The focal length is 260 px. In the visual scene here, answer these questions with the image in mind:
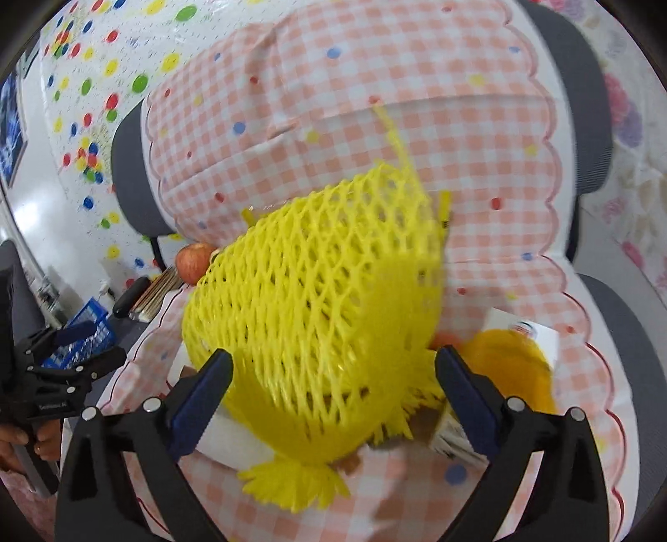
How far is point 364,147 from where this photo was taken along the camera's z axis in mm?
236

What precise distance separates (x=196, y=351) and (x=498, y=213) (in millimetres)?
313

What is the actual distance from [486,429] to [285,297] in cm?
9.8

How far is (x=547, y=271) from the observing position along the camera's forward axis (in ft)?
0.732

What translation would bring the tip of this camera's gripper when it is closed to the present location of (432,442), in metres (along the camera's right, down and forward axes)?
(0.063, 0.066, 0.003)

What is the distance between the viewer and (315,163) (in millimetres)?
260

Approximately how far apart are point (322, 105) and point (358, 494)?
1.085ft

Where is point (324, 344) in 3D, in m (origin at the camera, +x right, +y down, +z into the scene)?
(-0.003, 0.025, 0.101)

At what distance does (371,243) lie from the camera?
0.370ft

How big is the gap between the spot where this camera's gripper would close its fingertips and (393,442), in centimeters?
8.4

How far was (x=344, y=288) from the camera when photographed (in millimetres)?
108

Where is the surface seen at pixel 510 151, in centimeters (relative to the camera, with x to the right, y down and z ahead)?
(18.2, -13.3, 19.1)

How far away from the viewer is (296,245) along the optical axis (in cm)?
12.4

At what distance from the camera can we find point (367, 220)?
11.8 centimetres

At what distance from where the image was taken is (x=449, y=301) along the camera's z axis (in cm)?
23.8

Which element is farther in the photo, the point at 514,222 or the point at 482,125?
the point at 514,222

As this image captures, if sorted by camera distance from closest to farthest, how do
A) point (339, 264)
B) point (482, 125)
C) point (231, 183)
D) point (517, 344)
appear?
1. point (339, 264)
2. point (517, 344)
3. point (482, 125)
4. point (231, 183)

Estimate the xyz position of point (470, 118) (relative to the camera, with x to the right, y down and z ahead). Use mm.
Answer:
(135, -160, 187)

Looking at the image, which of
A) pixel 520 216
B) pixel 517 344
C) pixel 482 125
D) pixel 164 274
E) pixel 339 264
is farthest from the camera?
pixel 164 274

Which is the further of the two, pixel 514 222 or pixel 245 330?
pixel 514 222

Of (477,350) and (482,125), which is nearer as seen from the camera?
(477,350)

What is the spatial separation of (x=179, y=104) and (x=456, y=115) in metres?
0.355

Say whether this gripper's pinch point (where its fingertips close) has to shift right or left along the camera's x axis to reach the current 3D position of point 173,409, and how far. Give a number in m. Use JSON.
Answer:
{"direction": "left", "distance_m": 0.051}

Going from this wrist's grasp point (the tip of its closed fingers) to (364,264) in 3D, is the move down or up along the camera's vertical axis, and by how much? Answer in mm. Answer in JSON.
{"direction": "up", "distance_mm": 44}

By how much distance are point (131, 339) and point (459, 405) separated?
0.434m

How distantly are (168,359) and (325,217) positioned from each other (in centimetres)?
26.4

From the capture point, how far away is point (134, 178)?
33.9 cm
